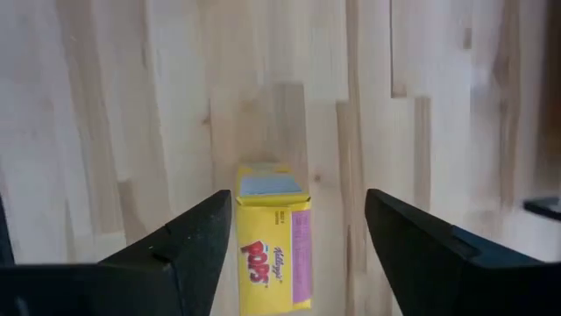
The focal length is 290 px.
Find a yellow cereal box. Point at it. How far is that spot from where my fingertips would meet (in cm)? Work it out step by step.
Where the fingertips would meet: at (307, 204), depth ≈ 10.9 cm
Yellow cereal box: at (272, 198), depth ≈ 15.6 cm
Forward = object depth - fingertip depth = 15.6 - 10.9 = 4.7 cm
Right of the fingertips ≈ -1.5 cm
Down from the fingertips ≈ 0.5 cm
Total distance = sqrt(forward^2 + right^2 + down^2) = sqrt(4.7^2 + (-1.5)^2 + 0.5^2) = 5.0 cm
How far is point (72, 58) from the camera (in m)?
0.242
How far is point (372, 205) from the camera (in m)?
0.101
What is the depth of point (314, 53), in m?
0.267
